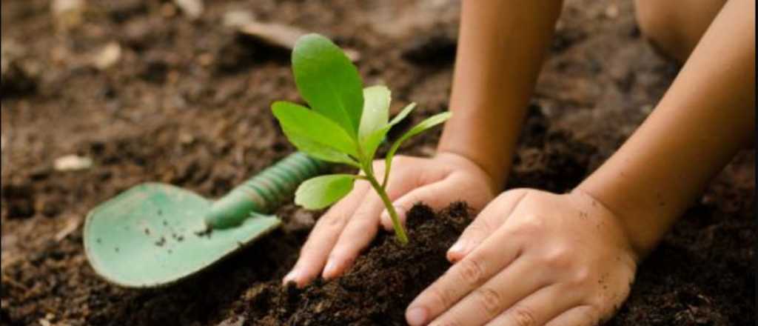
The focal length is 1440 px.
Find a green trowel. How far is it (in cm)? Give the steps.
Position in the image: (184, 225)
Endpoints: (89, 257), (325, 166)
Span in the image = √((325 − 89)² + (257 − 166)²) = 253 px
True span ≈ 17.6 cm
Distance from the camera = focal length × true span ÷ span in the image = 1440 × 17.6 ÷ 253 = 100.2 cm
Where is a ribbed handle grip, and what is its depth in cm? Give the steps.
Position in the image: (264, 191)
Endpoints: (207, 223), (320, 161)
Span in the image = √((320 − 207)² + (223 − 161)²) = 129 px
True span ≈ 9.0 cm
Distance from the camera = focal length × true span ÷ span in the image = 1440 × 9.0 ÷ 129 = 100.5 cm
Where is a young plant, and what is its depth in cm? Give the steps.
Position in the image: (341, 124)
Endpoints: (306, 35), (403, 243)
Span in the image = √((403 − 306)² + (243 − 35)²) = 230 px
True span ≈ 12.9 cm
Distance from the camera = focal length × true span ÷ span in the image = 1440 × 12.9 ÷ 230 = 80.8 cm
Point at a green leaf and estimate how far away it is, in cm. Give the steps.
Position in the image: (328, 81)
Endpoints: (302, 36), (356, 138)
Span in the image = √((356 − 302)² + (138 − 36)²) = 115 px
True span ≈ 6.5 cm
Distance from the camera = focal length × true span ÷ span in the image = 1440 × 6.5 ÷ 115 = 81.4 cm
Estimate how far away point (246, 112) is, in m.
1.23
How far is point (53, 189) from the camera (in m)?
1.15
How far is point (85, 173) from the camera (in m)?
1.17
